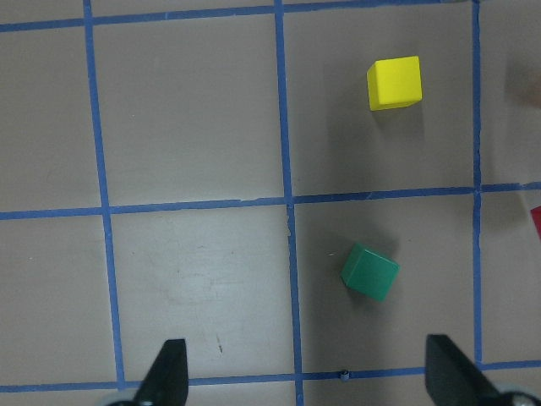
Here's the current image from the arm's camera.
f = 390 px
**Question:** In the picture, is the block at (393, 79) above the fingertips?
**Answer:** yes

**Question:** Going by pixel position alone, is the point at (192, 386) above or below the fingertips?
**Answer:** below

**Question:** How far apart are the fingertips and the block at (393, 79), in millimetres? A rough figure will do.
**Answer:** ~366 mm

